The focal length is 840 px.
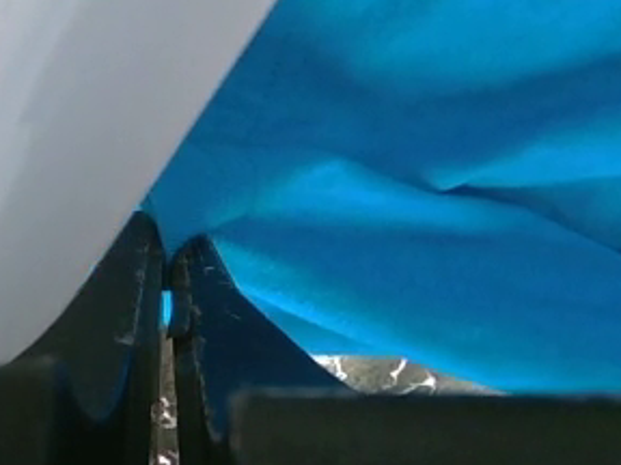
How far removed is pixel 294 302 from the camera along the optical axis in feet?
0.64

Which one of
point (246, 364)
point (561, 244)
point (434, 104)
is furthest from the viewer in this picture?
point (561, 244)

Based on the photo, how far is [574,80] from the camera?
0.18 meters

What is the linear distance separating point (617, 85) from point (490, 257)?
0.160 ft

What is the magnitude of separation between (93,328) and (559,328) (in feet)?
0.46

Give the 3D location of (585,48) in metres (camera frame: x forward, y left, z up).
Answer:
(0.173, -0.054, 0.037)

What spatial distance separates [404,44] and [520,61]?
0.02 meters

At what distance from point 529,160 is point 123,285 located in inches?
4.08

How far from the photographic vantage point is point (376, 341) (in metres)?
0.20

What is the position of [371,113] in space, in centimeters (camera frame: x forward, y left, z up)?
(18.4, -1.3, 2.6)

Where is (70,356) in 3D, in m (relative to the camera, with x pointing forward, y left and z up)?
(0.084, 0.024, -0.012)

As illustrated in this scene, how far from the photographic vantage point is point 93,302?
10.0cm

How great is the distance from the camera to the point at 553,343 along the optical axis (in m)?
0.21

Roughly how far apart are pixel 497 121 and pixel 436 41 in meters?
0.02

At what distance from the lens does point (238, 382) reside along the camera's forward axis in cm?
8.0

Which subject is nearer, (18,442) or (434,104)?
(18,442)

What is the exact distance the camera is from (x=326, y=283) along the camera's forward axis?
194 mm

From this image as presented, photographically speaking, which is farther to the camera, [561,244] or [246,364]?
[561,244]

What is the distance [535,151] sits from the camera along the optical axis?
7.11 inches

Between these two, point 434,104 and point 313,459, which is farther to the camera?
point 434,104

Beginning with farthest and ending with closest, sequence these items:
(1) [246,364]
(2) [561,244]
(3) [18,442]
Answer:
(2) [561,244]
(1) [246,364]
(3) [18,442]

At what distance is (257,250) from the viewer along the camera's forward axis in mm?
188

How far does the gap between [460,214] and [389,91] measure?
3.4 cm
